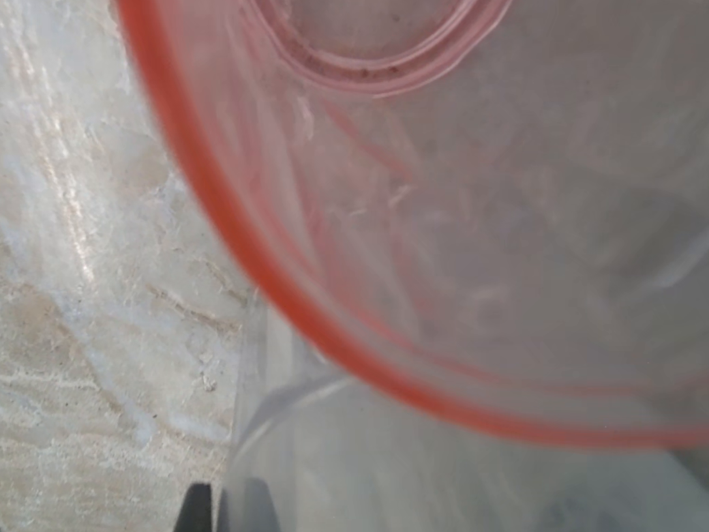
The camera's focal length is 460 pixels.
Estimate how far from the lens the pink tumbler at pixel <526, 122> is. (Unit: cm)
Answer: 13.4 cm.
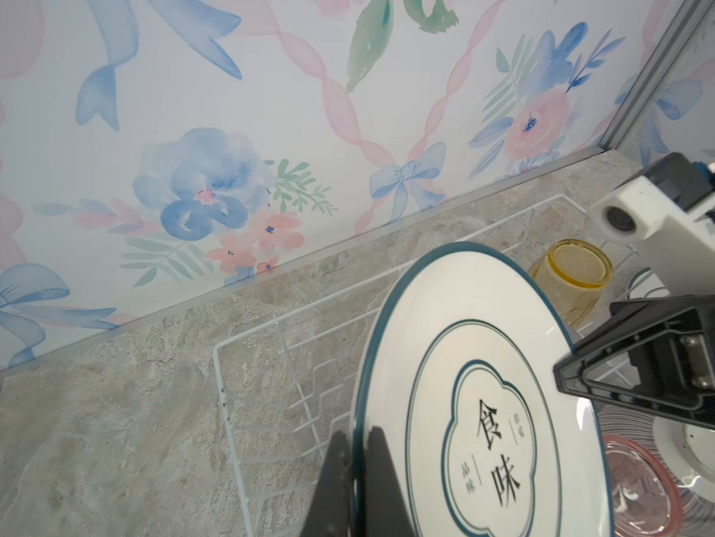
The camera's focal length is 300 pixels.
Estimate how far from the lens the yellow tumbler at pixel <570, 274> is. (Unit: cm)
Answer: 32.1 cm.
